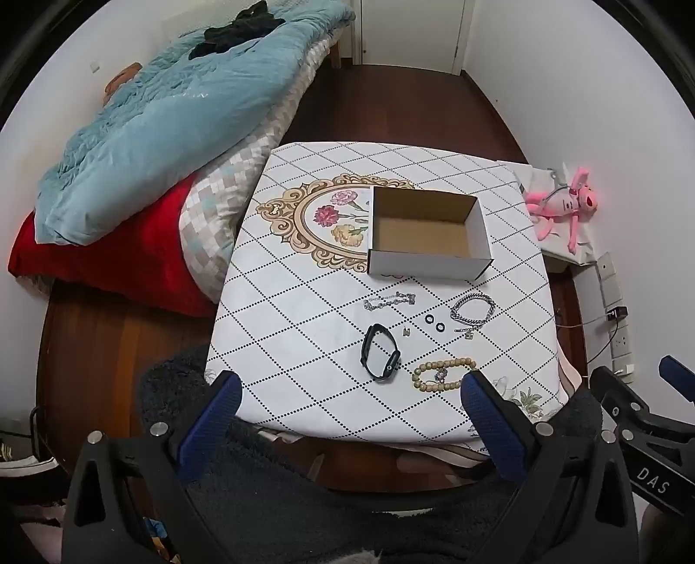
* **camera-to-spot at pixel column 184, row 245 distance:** 44cm
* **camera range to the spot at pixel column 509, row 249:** 43cm
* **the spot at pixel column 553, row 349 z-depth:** 35cm
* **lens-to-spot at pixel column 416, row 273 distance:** 40cm
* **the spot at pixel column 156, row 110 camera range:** 36cm
